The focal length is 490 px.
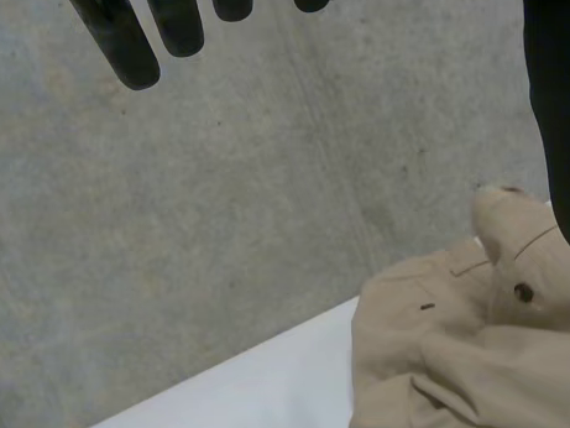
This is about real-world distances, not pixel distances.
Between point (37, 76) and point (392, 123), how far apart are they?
47.9cm

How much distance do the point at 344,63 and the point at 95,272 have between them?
0.447 metres

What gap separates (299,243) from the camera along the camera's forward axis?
71.9 cm

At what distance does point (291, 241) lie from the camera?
71.6cm

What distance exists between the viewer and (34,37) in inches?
24.09

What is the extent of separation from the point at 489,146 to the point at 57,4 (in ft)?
2.116

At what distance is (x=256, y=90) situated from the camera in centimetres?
67.3

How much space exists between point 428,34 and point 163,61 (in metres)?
0.387

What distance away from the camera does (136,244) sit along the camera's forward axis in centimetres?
67.3

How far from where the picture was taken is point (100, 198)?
65.5 centimetres

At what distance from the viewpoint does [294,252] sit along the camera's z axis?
2.361ft

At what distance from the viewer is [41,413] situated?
68.6cm

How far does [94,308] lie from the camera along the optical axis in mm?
676

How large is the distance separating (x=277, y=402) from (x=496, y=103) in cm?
55.6

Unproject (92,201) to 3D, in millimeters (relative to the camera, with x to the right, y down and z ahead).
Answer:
(-250, -18, 654)

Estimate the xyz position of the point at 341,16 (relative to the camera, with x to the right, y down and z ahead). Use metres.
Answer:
(0.081, -0.283, 0.680)

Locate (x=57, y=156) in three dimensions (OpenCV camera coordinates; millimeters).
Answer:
(-287, -74, 638)

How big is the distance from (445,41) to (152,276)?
0.552 metres
